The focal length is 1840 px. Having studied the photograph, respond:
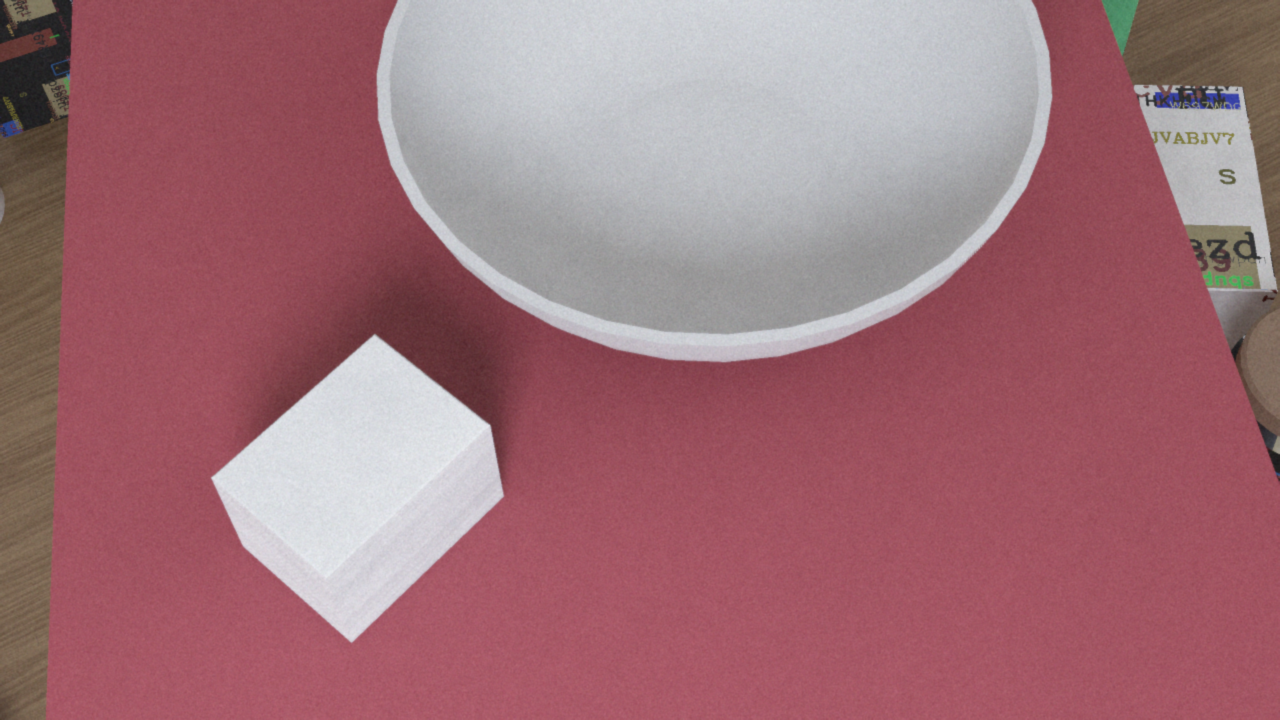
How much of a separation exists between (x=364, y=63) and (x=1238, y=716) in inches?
10.94

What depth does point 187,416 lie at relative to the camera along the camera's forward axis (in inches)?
17.44

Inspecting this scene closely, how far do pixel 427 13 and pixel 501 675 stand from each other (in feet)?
0.543

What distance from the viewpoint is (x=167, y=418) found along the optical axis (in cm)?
44.3

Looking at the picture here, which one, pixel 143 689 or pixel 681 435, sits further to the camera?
pixel 681 435

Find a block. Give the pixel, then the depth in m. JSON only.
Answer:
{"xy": [362, 485], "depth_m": 0.393}

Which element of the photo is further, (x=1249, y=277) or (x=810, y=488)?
(x=1249, y=277)

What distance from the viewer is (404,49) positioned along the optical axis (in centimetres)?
44.8

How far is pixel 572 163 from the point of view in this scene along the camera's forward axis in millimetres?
475

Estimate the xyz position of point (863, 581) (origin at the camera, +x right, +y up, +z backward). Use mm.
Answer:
(50, -50, -415)

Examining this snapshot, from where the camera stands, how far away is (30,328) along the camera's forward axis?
3.111 feet

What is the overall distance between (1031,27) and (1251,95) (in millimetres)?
620

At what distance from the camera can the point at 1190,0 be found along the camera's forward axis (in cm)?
104.6

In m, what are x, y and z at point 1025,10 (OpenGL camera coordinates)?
(0.093, 0.084, -0.443)

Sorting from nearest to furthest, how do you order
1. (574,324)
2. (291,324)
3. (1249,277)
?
1. (574,324)
2. (291,324)
3. (1249,277)

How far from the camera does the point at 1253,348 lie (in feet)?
2.581

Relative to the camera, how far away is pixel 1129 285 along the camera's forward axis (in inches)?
17.94

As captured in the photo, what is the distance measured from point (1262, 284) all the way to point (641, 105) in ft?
1.539
